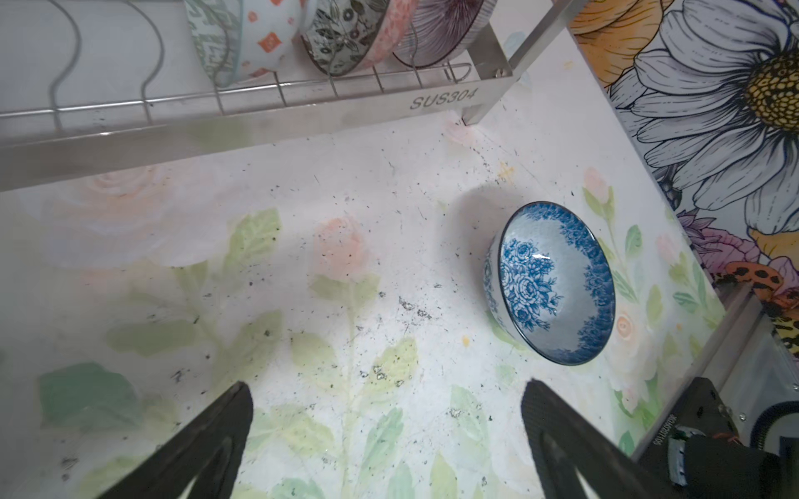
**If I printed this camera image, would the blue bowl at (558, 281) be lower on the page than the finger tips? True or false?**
False

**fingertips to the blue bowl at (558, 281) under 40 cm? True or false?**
True

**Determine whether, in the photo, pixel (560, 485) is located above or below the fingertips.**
Below

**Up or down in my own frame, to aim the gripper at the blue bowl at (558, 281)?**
Down

